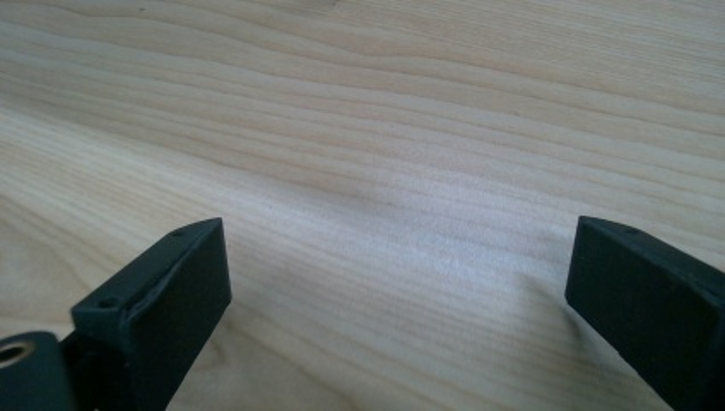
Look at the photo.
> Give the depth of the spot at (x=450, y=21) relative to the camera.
Approx. 5.9 inches.
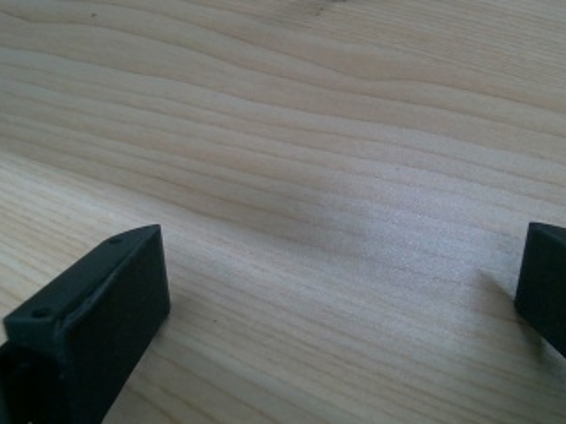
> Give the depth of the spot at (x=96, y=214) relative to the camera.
Approx. 4.1 inches.
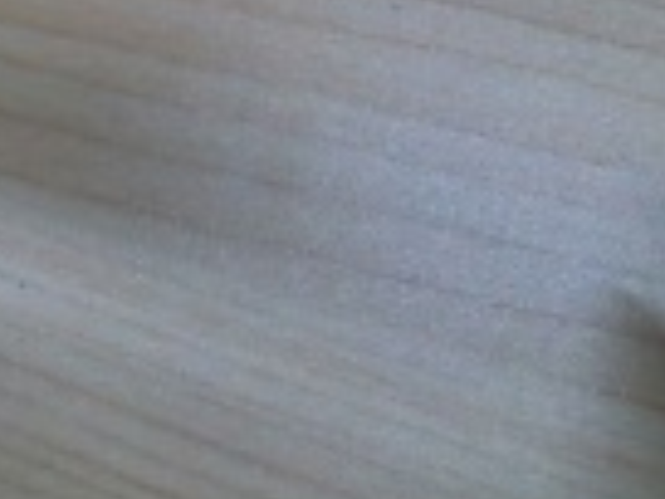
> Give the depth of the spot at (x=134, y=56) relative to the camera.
Approx. 4.1 inches.
